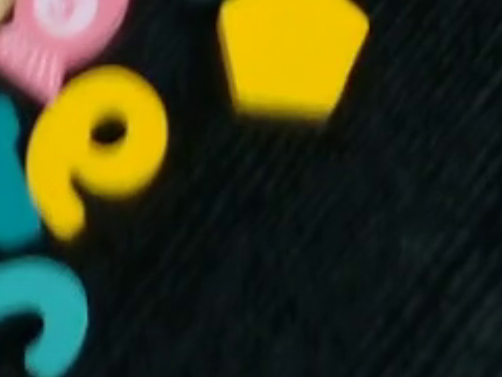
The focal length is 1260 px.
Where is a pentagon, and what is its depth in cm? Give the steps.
Position in the image: (293, 38)
Opposite edges: (219, 14), (352, 69)
Size in the image = √((352 - 219)² + (69 - 14)²) = 144 px
Actual size ≈ 3.3 cm
Distance = focal length × actual size / size in the image = 1260 × 3.3 / 144 = 28.9 cm
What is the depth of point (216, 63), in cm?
30.1
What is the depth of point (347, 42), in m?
0.29
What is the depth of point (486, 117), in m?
0.30
